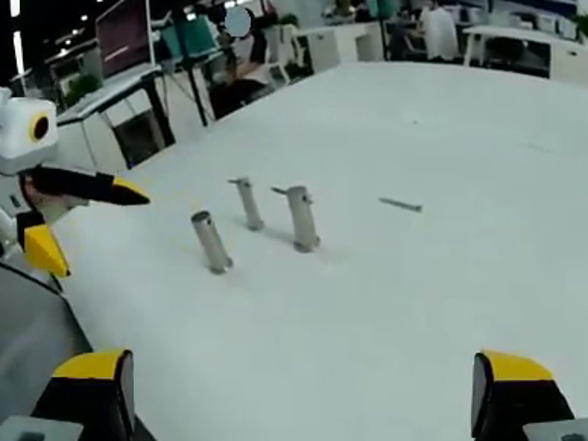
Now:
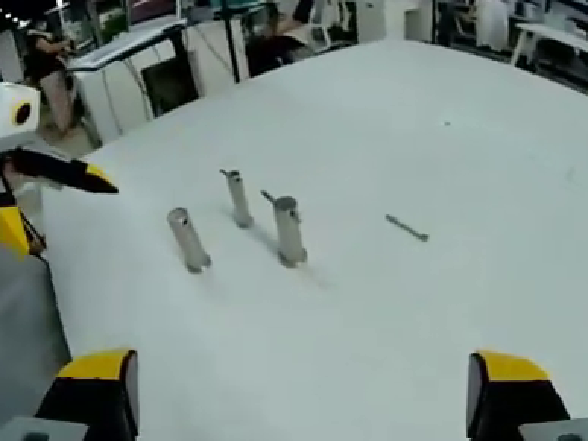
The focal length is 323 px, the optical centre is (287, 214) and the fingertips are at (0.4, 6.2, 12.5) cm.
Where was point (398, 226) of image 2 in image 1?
[392, 204]
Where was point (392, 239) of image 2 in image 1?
[391, 216]
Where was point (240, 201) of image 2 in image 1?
[250, 206]
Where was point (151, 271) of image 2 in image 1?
[177, 277]
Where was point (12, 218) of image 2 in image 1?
[42, 236]
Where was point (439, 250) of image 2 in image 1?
[433, 221]
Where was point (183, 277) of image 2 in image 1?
[208, 278]
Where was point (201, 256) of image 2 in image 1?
[223, 257]
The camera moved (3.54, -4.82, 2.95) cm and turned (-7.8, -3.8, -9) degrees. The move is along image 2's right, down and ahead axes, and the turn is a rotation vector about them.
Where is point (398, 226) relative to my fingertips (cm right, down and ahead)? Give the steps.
In image 1: (392, 204)
Lens distortion: small
Without the rotation = (392, 204) rotated by (7.8, 3.8, 9) degrees = (421, 178)
Parallax in y = 178 - 226 = -48 px
Pixels from centre = 178 - 214 = -36 px
Depth = (focal length × move down - pixels from centre × move ahead) / parallax = (323 × (-4.82) - (-36) × 2.95) / (-48) = (-1556.86 - (-106.2)) / (-48) = -1450.66 / (-48) = 30.2 cm
Right of the camera ≈ 10.8 cm
Down from the camera ≈ 1.2 cm
From the fingertips = (right, down, depth) - fingertips = (10.8, 1.2, 30.2) - (0.4, 6.2, 12.5) = (10.4, -5.0, 17.7) cm
Between the fingers? no
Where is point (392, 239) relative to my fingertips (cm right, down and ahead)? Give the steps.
In image 1: (391, 216)
Lens distortion: small
Without the rotation = (391, 216) rotated by (7.8, 3.8, 9) degrees = (418, 190)
Parallax in y = 190 - 239 = -49 px
Pixels from centre = 190 - 214 = -24 px
Depth = (focal length × move down - pixels from centre × move ahead) / parallax = (323 × (-4.82) - (-24) × 2.95) / (-49) = (-1556.86 - (-70.8)) / (-49) = -1486.06 / (-49) = 30.3 cm
Right of the camera ≈ 10.4 cm
Down from the camera ≈ 2.5 cm
From the fingertips = (right, down, depth) - fingertips = (10.4, 2.5, 30.3) - (0.4, 6.2, 12.5) = (10.0, -3.7, 17.8) cm
Between the fingers? no
